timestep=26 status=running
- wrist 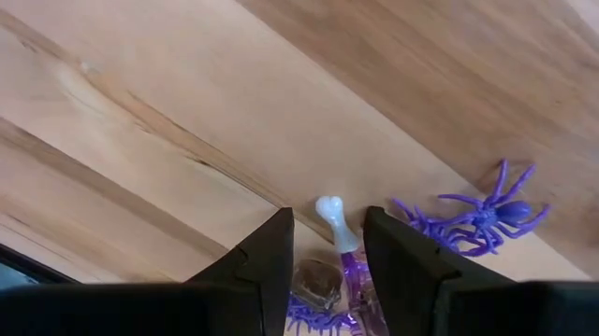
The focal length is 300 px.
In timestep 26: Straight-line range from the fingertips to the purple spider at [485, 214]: 0.048 metres.
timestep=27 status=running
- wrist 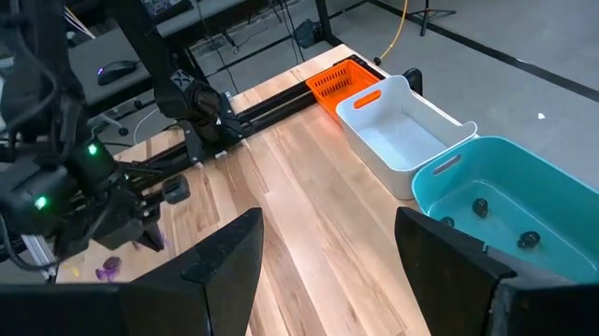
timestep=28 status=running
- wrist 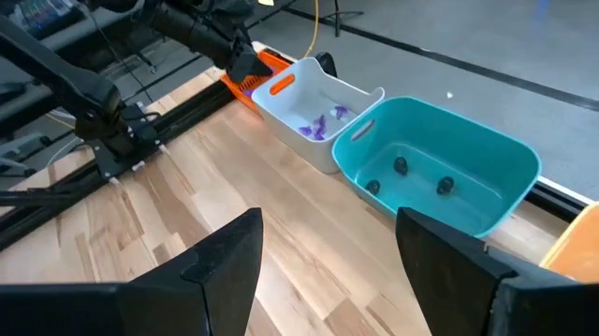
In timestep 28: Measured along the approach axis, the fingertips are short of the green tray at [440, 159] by 0.306 metres.
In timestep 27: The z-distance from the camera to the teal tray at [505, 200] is 0.413 metres.
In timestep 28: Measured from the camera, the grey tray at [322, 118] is 0.545 metres away.
